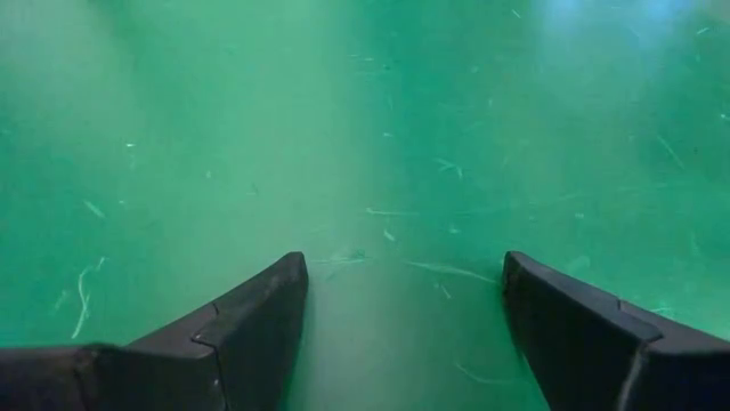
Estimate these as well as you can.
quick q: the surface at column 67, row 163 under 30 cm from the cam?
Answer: yes
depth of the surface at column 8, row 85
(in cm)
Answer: about 15.5 cm
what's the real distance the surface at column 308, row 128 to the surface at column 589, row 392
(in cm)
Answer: about 11.6 cm
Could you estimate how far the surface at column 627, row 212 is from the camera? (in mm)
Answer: about 120 mm
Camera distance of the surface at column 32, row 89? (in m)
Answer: about 0.153 m
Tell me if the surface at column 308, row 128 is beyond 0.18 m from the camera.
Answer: no
